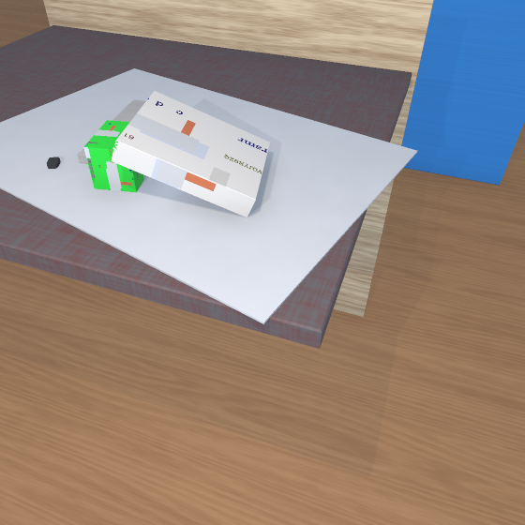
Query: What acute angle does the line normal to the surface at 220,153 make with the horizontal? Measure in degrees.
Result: 68
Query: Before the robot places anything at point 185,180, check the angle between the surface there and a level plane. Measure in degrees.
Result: 90
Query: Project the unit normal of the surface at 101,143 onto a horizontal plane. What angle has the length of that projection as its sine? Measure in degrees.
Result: 1
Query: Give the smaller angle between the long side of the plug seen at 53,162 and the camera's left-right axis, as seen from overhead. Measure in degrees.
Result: 85
